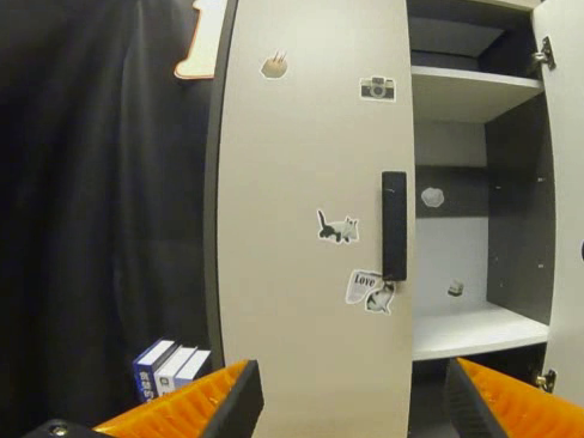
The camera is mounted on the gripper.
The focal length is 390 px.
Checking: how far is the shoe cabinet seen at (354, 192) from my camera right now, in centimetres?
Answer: 47.6 cm
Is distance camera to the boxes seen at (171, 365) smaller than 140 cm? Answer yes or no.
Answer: yes
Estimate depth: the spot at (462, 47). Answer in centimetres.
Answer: 66.5 cm
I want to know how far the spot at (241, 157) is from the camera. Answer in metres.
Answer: 0.478 m
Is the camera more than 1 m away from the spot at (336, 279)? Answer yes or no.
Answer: no
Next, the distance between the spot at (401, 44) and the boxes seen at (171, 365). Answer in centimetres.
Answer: 70.0 cm
